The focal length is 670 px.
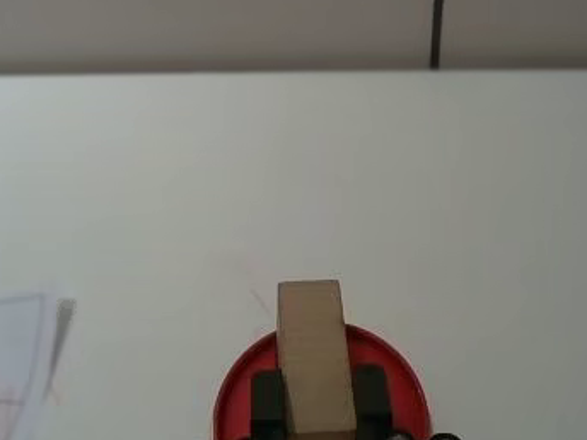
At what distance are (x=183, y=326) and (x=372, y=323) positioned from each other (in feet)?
0.240

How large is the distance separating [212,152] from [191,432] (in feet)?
0.440

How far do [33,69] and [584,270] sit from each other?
30.3 cm

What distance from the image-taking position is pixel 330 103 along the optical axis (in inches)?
13.29

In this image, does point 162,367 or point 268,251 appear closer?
point 162,367

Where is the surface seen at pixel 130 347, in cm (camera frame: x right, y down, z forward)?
(-6.2, 4.9, 25.8)

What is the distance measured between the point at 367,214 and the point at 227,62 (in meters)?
0.129

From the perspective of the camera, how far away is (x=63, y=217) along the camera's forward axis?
29.7 centimetres

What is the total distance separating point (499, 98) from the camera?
1.085 feet

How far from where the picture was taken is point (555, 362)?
0.790ft

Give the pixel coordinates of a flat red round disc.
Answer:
(238, 396)

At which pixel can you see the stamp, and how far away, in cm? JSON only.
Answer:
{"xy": [314, 365], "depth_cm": 17.3}

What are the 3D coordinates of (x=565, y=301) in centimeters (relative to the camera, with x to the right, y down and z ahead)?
(10.5, 3.1, 25.7)

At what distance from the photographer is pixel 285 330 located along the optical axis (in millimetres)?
179

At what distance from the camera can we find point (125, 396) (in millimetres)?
247

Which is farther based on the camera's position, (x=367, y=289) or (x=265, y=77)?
(x=265, y=77)

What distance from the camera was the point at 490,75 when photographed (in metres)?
0.343

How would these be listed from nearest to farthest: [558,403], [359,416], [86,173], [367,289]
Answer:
1. [359,416]
2. [558,403]
3. [367,289]
4. [86,173]

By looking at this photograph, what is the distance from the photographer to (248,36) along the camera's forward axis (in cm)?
35.1
